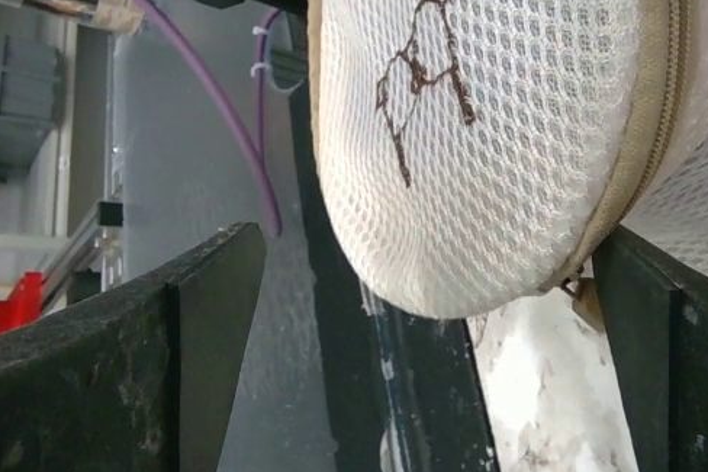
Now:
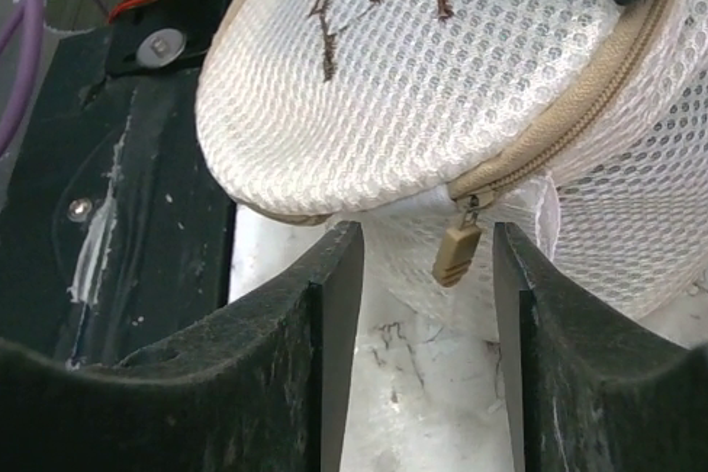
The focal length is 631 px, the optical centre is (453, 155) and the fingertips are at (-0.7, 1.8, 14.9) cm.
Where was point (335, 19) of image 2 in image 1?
[395, 115]
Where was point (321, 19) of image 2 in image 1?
[385, 114]
